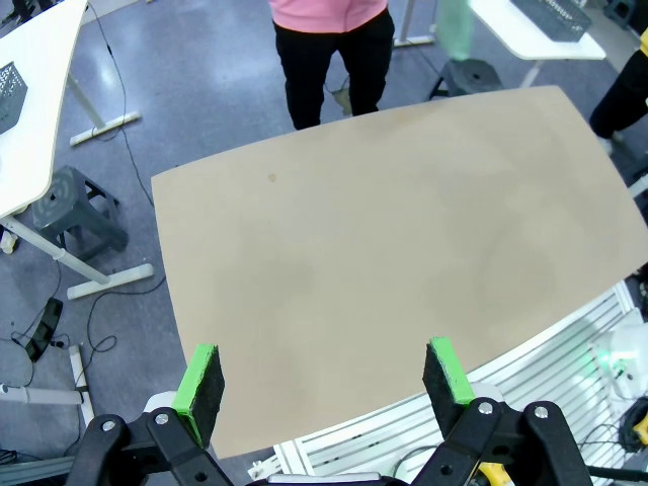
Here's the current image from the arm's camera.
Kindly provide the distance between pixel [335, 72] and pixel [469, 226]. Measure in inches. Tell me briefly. The real-world distance between pixel [335, 72] and pixel [469, 226] is approximately 66.1 inches.
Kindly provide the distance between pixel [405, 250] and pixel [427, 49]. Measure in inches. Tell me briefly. The real-world distance between pixel [405, 250] and pixel [427, 49] is approximately 81.3 inches.
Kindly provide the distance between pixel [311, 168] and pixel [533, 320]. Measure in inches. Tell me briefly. The real-world distance between pixel [311, 168] and pixel [533, 320] is approximately 22.1 inches.
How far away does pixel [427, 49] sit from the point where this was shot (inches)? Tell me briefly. Pixel [427, 49] is at a depth of 85.1 inches.
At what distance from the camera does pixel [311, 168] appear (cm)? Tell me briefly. Pixel [311, 168] has a depth from the camera of 76.3 centimeters.
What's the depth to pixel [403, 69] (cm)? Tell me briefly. The camera sees pixel [403, 69] at a depth of 207.3 centimeters.
